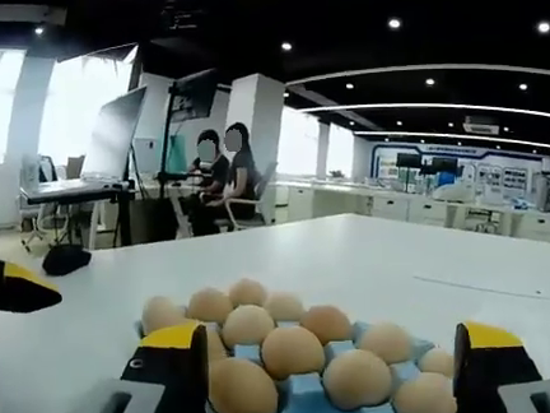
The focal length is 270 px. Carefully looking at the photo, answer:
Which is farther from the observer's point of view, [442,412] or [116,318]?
[116,318]

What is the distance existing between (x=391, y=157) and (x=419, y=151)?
2.259 feet

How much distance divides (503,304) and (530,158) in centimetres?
659.1

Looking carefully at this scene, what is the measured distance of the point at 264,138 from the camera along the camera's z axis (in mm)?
4734

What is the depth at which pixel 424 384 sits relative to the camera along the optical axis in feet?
0.357

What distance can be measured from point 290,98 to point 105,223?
4.479 metres

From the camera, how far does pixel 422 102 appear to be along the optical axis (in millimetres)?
4611

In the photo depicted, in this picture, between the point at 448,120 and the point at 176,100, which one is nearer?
the point at 176,100

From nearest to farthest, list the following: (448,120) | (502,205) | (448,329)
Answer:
(448,329), (502,205), (448,120)

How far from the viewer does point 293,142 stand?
18.574 ft

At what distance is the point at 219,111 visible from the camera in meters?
5.344

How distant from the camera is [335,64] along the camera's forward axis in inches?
155.17

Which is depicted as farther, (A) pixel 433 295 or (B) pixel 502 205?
(B) pixel 502 205

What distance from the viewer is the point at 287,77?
15.510 feet

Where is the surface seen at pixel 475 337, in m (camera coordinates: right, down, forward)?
(0.071, 0.050, 0.071)

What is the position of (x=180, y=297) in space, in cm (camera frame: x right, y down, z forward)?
(-12.7, 11.6, 32.1)

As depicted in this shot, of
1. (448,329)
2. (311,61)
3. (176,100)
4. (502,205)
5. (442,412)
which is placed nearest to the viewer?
(442,412)

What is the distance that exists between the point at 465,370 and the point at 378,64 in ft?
14.899

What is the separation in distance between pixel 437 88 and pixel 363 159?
2.295 meters

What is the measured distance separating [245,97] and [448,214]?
3788 millimetres

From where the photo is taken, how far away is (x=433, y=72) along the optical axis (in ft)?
11.391

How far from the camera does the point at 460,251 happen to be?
54.3 cm

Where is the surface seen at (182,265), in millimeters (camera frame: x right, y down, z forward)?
(-163, 100, 440)
